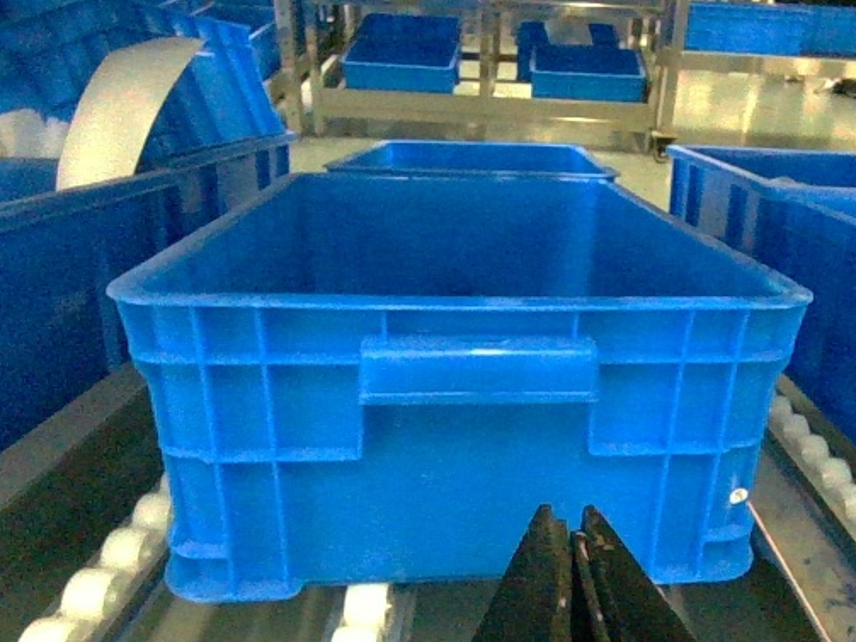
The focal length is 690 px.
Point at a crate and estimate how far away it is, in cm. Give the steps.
Location: (458, 358)
Edges: (151, 393), (784, 365)
Span in pixels = sqrt((784 - 151)^2 + (393 - 365)^2) = 634 px
Physical span ≈ 29.2 cm
Distance = focal length * physical span / span in pixels = 690 * 29.2 / 634 = 31.8 cm
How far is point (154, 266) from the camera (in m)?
0.329
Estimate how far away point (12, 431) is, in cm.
45.9
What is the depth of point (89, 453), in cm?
45.9
